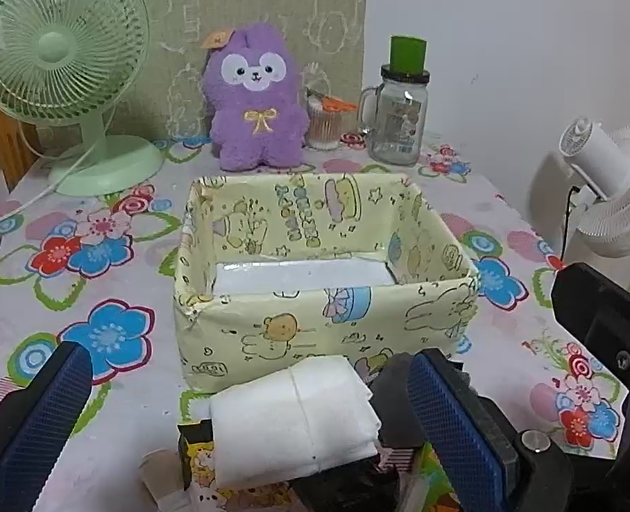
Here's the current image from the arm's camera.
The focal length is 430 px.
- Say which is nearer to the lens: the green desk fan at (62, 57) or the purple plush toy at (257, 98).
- The green desk fan
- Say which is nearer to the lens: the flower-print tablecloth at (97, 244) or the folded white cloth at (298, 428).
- The folded white cloth
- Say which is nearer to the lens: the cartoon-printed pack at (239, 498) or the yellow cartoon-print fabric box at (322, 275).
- The cartoon-printed pack
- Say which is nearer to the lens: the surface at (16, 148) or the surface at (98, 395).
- The surface at (98, 395)
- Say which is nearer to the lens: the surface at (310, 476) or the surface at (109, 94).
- The surface at (310, 476)
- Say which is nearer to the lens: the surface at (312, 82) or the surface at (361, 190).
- The surface at (361, 190)
